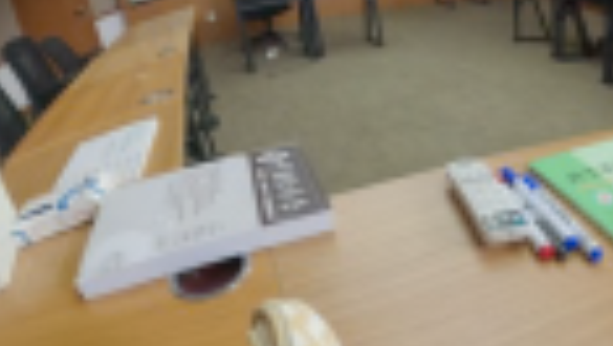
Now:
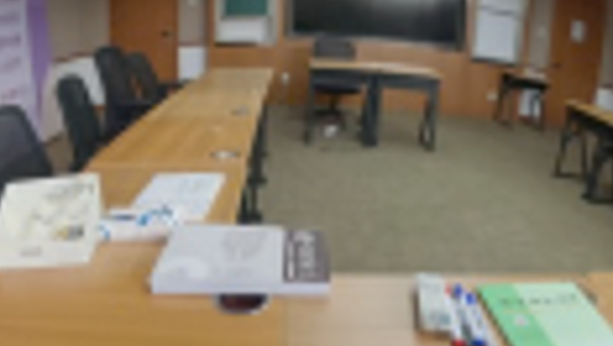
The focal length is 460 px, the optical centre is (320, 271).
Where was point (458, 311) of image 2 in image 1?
[526, 204]
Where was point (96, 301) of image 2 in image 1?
[20, 336]
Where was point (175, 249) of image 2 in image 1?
[105, 226]
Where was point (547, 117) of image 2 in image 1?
out of view
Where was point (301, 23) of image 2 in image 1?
out of view
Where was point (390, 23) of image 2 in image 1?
out of view
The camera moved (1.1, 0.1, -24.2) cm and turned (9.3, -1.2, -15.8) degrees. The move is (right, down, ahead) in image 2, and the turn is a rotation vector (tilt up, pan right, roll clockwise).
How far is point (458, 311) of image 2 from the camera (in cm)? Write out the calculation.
In image 1: (526, 204)
Lens distortion: too large to triangulate
Depth ≈ 67.8 cm
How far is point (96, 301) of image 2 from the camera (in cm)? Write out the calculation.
In image 1: (20, 336)
Lens distortion: too large to triangulate
Depth ≈ 67.2 cm
